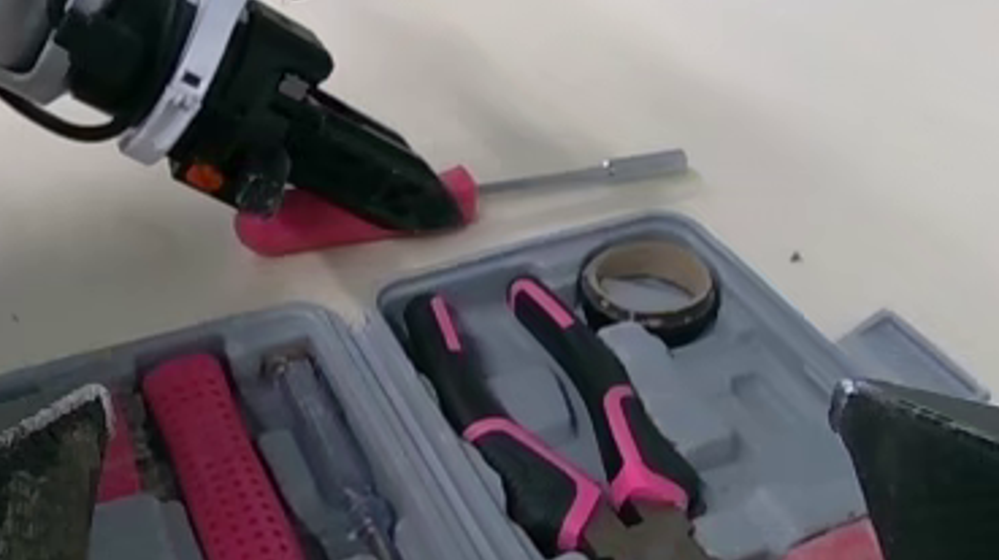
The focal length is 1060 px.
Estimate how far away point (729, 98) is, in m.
0.447
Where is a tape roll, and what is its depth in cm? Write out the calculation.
Pixel: (670, 261)
Edges: (584, 270), (718, 305)
Size in pixels = sqrt((718 - 584)^2 + (305 - 270)^2) = 138 px
True size: about 4.1 cm
Distance from the camera = focal length * true size / size in pixels = 1060 * 4.1 / 138 = 31.5 cm
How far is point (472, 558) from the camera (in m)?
0.251
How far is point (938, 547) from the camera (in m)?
0.084
